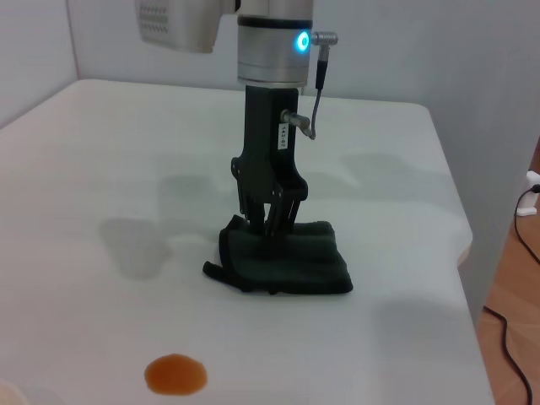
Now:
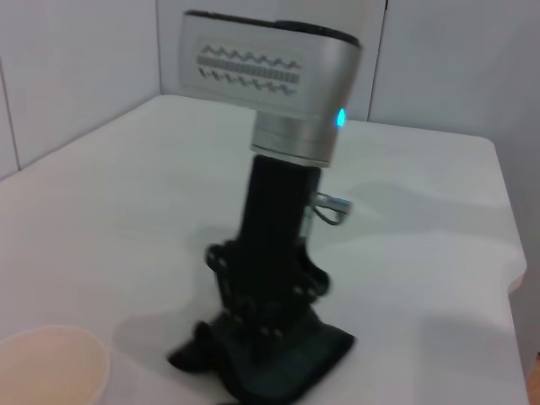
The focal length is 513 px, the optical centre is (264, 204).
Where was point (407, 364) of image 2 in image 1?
[364, 357]
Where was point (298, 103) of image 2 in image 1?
moved
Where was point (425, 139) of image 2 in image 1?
[362, 111]
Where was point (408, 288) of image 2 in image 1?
[359, 273]
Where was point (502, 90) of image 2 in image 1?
[434, 55]
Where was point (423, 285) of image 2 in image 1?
[373, 268]
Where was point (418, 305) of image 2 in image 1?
[371, 290]
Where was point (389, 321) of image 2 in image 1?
[342, 312]
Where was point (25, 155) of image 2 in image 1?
out of view
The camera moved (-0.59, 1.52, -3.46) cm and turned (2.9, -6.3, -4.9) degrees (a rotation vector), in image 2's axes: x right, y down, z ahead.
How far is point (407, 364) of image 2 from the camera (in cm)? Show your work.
Match in image 1: (364, 357)
Lens distortion: small
Without the rotation = (364, 357) rotated by (-2.9, 6.3, 4.9) degrees = (411, 401)
Parallax in y = 401 - 364 = 37 px
Pixels from centre = 401 - 204 = 197 px
Depth = (focal length * move down - pixels from centre * move ahead) / parallax = (513 * 1.52 - 197 * (-3.46)) / 37 = (779.76 - (-681.62)) / 37 = 1461.38 / 37 = 39.5 cm
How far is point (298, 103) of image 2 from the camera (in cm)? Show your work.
Match in image 1: it moved, so can't triangulate
Depth ~ 27.9 cm
